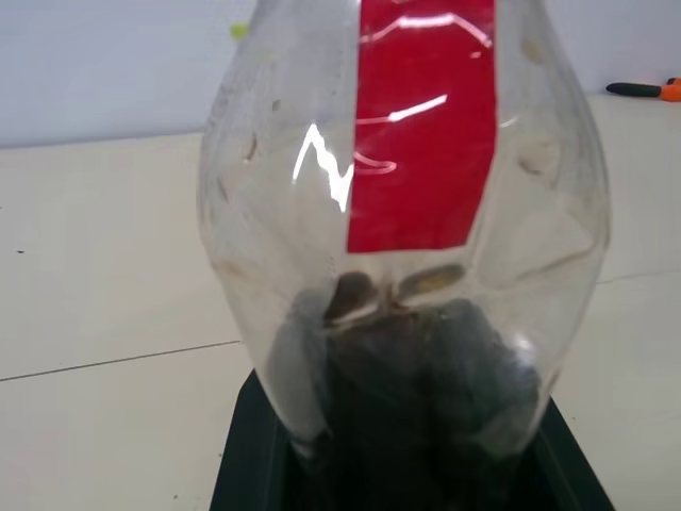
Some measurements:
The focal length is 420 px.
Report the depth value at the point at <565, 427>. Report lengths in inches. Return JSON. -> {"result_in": 2.7}
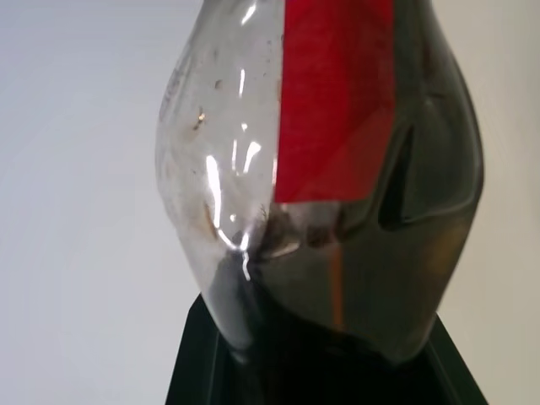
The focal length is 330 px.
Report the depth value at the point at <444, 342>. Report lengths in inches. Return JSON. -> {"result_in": 2.8}
